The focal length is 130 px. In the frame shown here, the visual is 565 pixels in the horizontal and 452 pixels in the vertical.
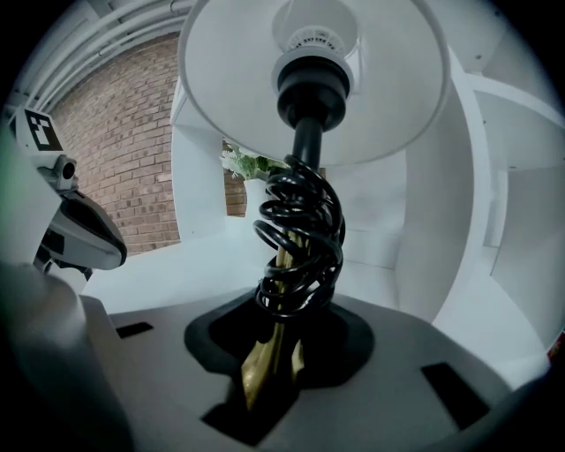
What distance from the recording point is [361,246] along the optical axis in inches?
11.23

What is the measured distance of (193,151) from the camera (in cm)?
46.9

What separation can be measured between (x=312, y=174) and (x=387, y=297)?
0.241m

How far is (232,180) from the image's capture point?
70.9 centimetres

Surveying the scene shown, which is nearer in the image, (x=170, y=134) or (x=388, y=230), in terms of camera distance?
(x=388, y=230)

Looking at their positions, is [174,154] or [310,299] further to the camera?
[174,154]

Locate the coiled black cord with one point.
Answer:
(300, 244)

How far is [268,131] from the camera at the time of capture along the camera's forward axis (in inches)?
4.97

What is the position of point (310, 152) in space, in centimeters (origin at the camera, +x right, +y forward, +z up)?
(1.8, 7.8, 4.6)

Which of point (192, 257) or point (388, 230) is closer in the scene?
point (192, 257)

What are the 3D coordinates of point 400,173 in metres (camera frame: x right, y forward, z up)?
(0.435, 0.382, 0.187)

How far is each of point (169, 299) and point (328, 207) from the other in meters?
0.302

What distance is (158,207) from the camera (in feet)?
2.042

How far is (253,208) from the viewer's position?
0.940ft

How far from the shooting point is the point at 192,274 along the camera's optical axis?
0.270 metres

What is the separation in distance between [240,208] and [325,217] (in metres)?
0.734

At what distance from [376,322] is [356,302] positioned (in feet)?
0.147

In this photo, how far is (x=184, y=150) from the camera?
1.443 feet

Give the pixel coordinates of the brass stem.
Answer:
[264, 358]
